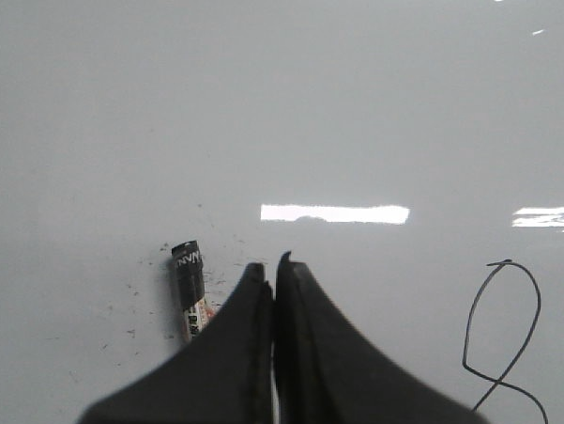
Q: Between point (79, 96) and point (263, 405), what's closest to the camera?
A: point (263, 405)
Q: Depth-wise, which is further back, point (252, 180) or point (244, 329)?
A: point (252, 180)
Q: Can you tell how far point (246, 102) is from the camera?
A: 363 mm
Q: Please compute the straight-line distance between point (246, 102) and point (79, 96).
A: 127 mm
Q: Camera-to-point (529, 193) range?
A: 388 mm
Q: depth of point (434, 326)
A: 378 mm
